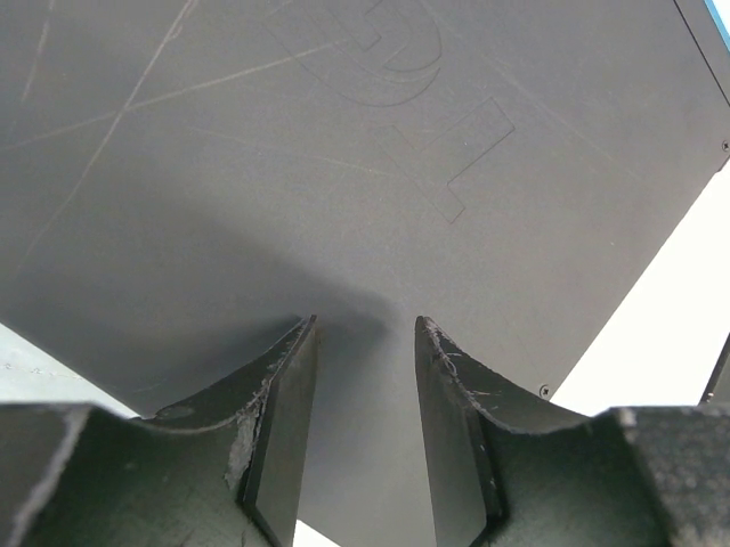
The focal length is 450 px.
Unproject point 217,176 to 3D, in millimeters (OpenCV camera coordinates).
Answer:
(-48, -32, 139)

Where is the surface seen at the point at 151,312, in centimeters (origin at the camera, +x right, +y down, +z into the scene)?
(-6.7, 1.1, 13.6)

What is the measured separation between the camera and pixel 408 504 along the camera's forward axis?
17.9cm

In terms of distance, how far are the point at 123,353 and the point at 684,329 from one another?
1.057 ft

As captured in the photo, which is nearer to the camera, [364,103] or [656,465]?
[656,465]

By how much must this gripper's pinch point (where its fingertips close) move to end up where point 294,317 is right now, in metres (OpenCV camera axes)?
(-0.023, -0.004, 0.003)

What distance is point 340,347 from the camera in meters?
0.160

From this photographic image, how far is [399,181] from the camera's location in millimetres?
162

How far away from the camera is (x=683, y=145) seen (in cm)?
21.3

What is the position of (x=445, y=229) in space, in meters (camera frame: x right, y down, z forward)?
(0.029, -0.018, 0.171)

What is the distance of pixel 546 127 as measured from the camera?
0.183 metres

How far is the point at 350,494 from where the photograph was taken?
6.65 inches

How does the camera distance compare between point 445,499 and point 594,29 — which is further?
point 594,29

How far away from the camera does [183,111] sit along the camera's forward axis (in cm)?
13.4

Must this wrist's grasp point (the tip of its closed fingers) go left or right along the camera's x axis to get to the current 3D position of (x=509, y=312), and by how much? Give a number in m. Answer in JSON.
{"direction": "right", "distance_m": 0.060}

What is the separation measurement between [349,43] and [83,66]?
0.080 metres

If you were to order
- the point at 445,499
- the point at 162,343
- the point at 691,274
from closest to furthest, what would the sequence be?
1. the point at 445,499
2. the point at 162,343
3. the point at 691,274

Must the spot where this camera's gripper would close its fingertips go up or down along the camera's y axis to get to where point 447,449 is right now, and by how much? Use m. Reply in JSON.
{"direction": "down", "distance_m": 0.019}

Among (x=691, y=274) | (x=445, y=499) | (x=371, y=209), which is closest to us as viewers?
(x=445, y=499)

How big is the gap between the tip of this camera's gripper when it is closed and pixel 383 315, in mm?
17

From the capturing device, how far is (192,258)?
139 mm

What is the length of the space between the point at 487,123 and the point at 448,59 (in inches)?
1.10

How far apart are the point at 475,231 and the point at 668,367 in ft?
0.672

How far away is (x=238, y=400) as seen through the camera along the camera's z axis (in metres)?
0.082

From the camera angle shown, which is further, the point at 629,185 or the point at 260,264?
the point at 629,185

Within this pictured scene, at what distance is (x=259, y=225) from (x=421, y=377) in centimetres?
7.1

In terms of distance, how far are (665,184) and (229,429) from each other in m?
0.228
